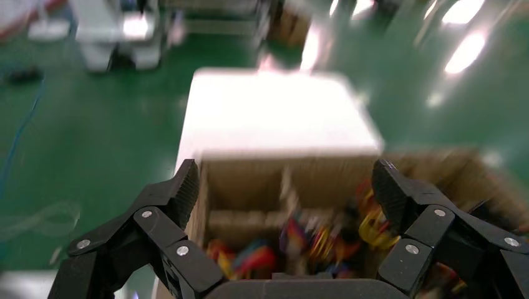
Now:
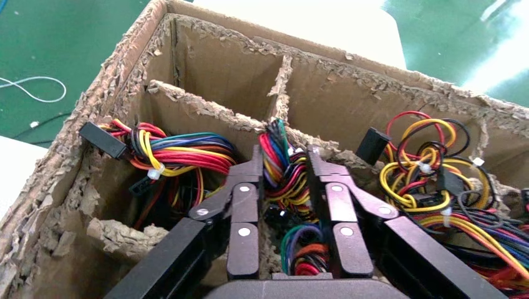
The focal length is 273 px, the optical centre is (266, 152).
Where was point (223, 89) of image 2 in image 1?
[245, 197]
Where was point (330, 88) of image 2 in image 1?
[315, 175]
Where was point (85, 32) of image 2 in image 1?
[83, 161]
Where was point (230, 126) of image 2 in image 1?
[265, 225]
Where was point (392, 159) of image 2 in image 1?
[368, 213]
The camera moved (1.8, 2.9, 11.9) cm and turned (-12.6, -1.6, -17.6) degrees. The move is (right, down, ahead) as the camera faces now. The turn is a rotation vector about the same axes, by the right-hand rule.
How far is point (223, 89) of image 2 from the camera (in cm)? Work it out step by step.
Match in image 1: (245, 197)
Lens distortion: small
Corrected for the turn = (245, 197) rotated by (12.6, 1.6, 17.6) degrees = (249, 130)
Disparity in y = 130 - 89 = 41 px
Pixels from centre = 130 - 152 = -22 px
Depth = (focal length * move down - pixels from centre * move ahead) / disparity = (273 * 2.9 - (-22) * 11.9) / 41 = (791.7 - (-261.8)) / 41 = 1053.5 / 41 = 25.7 cm
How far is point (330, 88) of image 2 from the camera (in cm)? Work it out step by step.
Match in image 1: (315, 175)
Lens distortion: small
Corrected for the turn = (315, 175) rotated by (12.6, 1.6, 17.6) degrees = (323, 131)
Disparity in y = 131 - 88 = 43 px
Pixels from centre = 131 - 152 = -21 px
Depth = (focal length * move down - pixels from centre * move ahead) / disparity = (273 * 2.9 - (-21) * 11.9) / 43 = (791.7 - (-249.9)) / 43 = 1041.6 / 43 = 24.2 cm
